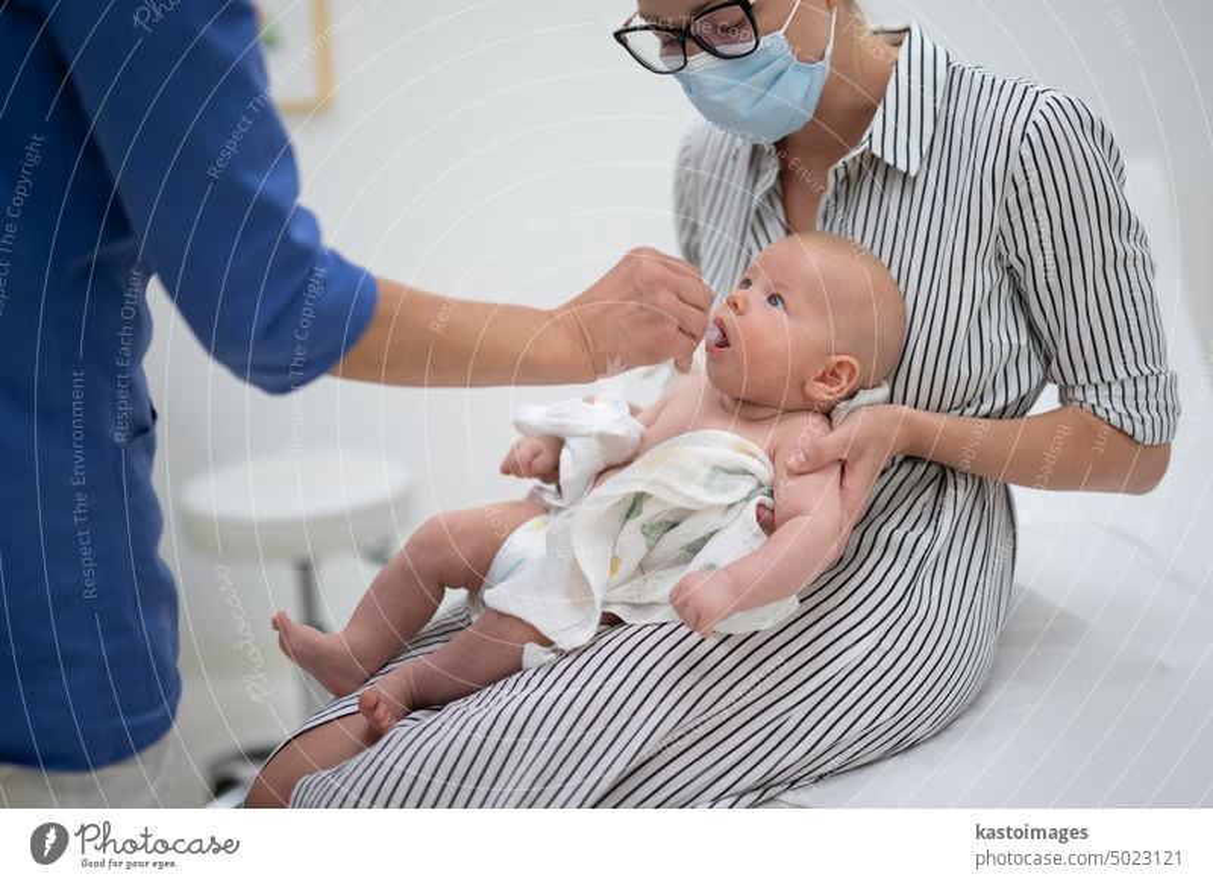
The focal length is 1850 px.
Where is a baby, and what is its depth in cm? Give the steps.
Location: (646, 502)
Edge pixels: (360, 703), (901, 320)
Span in pixels = √((901 − 360)² + (703 − 320)²) = 663 px
True span ≈ 46.0 cm
Distance = focal length × true span / span in pixels = 1850 × 46.0 / 663 = 128.4 cm
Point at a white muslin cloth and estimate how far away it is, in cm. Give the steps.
Location: (633, 524)
Edge pixels: (469, 603), (887, 396)
Span in pixels = √((887 − 469)² + (603 − 396)²) = 466 px
True span ≈ 32.0 cm
Distance = focal length × true span / span in pixels = 1850 × 32.0 / 466 = 127.0 cm
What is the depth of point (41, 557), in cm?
114.2
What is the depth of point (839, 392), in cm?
131.7
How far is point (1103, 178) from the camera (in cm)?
127.6
